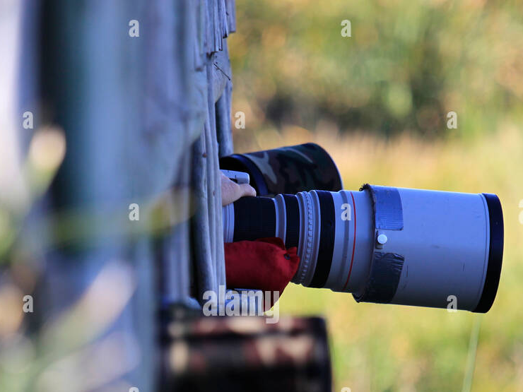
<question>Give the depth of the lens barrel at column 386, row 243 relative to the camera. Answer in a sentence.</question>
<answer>The lens barrel at column 386, row 243 appears at a camera distance of 1.41 m.</answer>
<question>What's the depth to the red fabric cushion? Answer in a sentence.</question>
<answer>The camera's distance to the red fabric cushion comes out to 1.36 m.</answer>
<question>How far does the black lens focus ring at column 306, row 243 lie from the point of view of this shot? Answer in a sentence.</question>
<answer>From the viewpoint of this photo, the black lens focus ring at column 306, row 243 is 1.44 m away.</answer>
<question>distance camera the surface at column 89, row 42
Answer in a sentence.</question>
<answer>The picture puts the surface at column 89, row 42 at a depth of 1.00 m.</answer>
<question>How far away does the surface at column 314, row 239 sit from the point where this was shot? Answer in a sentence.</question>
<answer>As far as I can tell, the surface at column 314, row 239 is 1.45 m from the camera.</answer>
